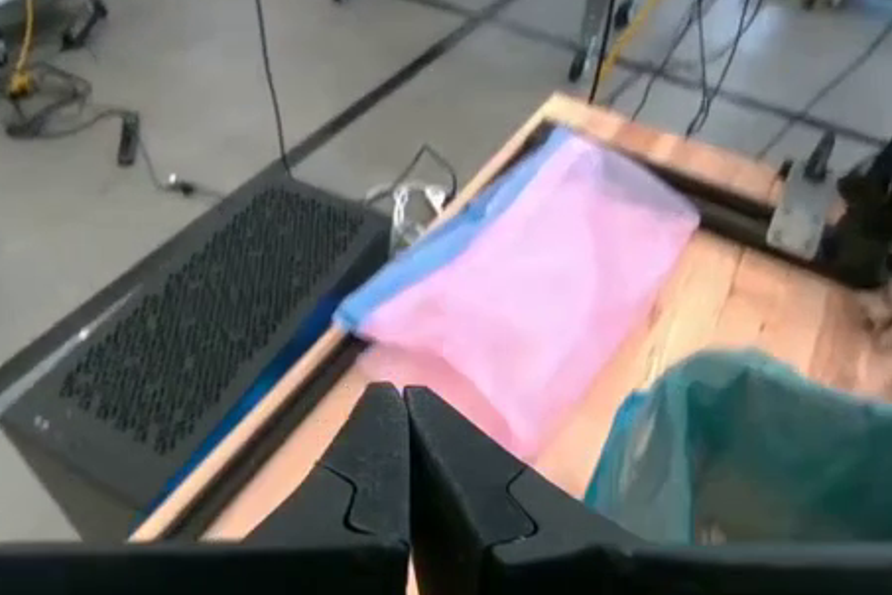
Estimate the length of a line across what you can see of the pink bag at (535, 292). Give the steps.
True size ≈ 17.5 cm
Endpoints: (471, 243), (611, 351)
Apparent size = sqrt((611 - 471)^2 + (351 - 243)^2) = 177 px
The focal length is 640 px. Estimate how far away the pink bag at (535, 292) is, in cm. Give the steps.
Distance = focal length * true size / apparent size = 640 * 17.5 / 177 = 63.3 cm
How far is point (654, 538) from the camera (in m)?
0.266
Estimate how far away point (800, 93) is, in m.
2.581
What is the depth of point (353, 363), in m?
0.592
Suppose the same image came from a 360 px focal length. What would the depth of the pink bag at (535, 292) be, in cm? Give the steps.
Distance = focal length * true size / apparent size = 360 * 17.5 / 177 = 35.6 cm
